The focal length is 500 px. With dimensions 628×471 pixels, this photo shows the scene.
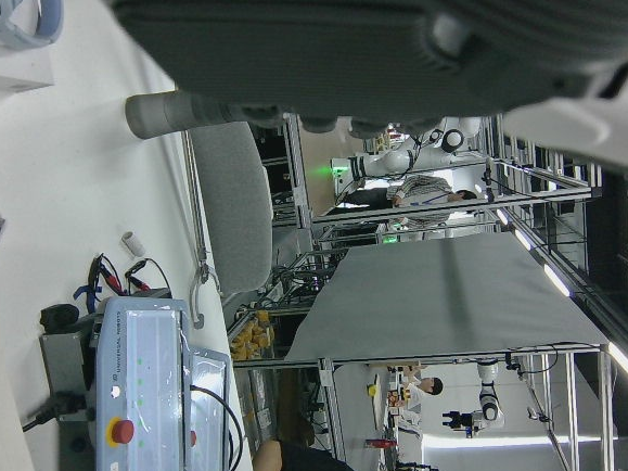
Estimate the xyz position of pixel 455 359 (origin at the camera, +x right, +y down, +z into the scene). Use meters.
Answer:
(0.547, 0.482, 1.935)

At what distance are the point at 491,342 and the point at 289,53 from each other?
80.54 inches

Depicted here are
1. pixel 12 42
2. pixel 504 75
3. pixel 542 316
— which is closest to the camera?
pixel 504 75

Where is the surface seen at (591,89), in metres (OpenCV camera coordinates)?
(0.046, -0.024, 0.082)

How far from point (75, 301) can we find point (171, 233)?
30.6cm

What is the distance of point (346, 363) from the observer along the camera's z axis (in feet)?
6.706

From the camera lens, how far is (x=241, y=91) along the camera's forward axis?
0.321 feet

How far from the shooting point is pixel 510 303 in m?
2.191

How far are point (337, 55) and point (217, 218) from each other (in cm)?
109.9

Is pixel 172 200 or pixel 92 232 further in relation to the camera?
pixel 172 200

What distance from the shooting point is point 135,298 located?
72.6 centimetres

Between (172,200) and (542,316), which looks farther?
(542,316)

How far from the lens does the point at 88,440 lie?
726mm

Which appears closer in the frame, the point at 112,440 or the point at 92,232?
the point at 112,440

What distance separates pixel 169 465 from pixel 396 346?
4.580 ft

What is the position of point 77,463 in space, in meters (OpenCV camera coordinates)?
(-0.333, 0.321, 0.704)

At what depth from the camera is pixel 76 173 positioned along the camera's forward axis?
0.773 meters

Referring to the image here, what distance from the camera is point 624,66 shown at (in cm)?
8.9

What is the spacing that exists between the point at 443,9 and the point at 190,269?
1059 mm

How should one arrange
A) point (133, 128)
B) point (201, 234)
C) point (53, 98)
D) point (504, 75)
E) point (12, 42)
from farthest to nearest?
point (201, 234)
point (133, 128)
point (53, 98)
point (12, 42)
point (504, 75)

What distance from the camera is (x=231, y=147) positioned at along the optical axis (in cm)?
110.9

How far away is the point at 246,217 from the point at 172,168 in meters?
0.209

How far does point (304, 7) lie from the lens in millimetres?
75
